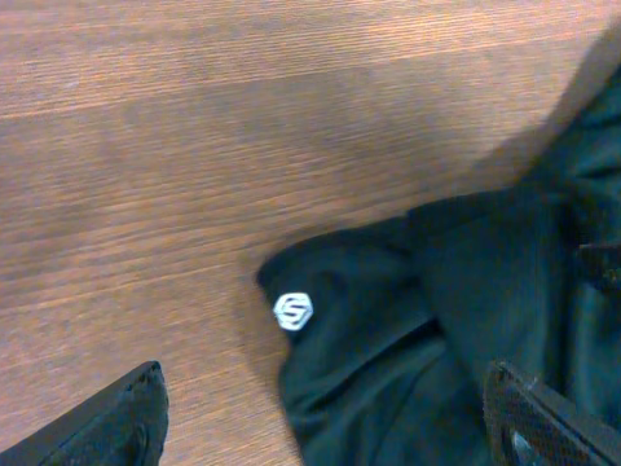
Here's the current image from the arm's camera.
What's the range from the camera to the point at [421, 242]?
(A) 68 centimetres (B) 21 centimetres (C) 38 centimetres
(B)
Measure how much further back the point at [529, 91] is relative to the point at [509, 325].
(A) 8 centimetres (B) 33 centimetres (C) 21 centimetres (D) 13 centimetres
(A)
how far apart the point at [370, 425] and the point at [421, 242]
(A) 39 centimetres (B) 19 centimetres (C) 5 centimetres (D) 9 centimetres
(D)
Checking: how far is the point at [299, 176] from my camera right now?
(A) 41 centimetres (B) 25 centimetres
(B)
